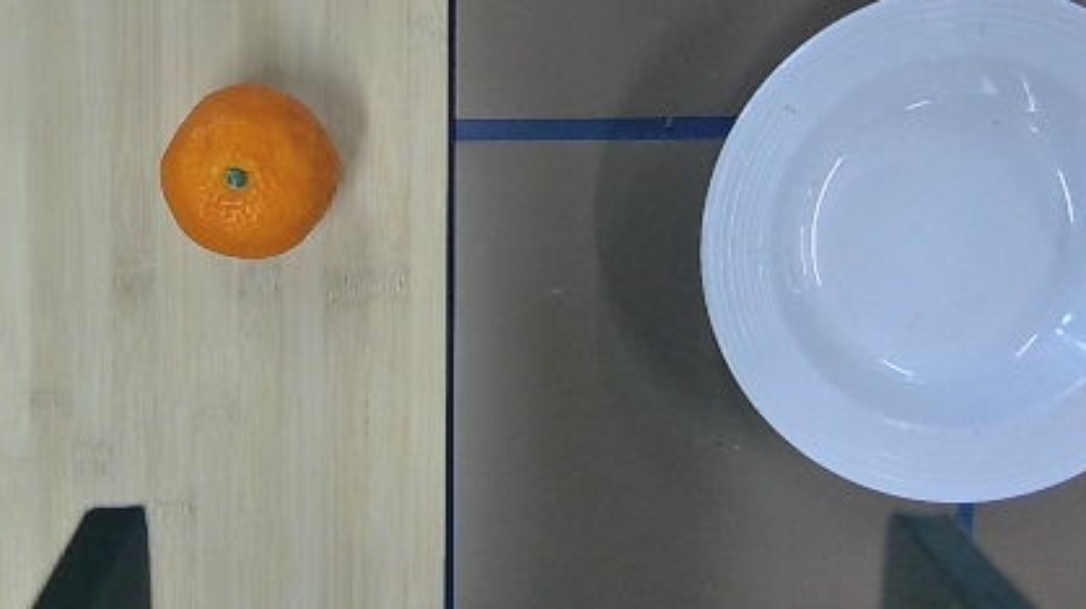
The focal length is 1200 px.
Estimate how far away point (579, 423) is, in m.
0.557
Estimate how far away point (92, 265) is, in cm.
54.5
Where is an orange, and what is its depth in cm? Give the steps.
Location: (250, 164)
Endpoints: (187, 234), (310, 111)
Span in the image = √((310 - 187)² + (234 - 111)²) = 174 px
Actual span ≈ 7.1 cm
Distance from the camera = focal length · actual span / span in the image = 1200 · 7.1 / 174 = 49.0 cm
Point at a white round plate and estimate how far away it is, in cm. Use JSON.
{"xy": [960, 221], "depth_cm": 53.7}
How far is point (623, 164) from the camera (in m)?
0.547
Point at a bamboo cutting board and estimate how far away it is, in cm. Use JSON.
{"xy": [102, 364], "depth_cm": 54.8}
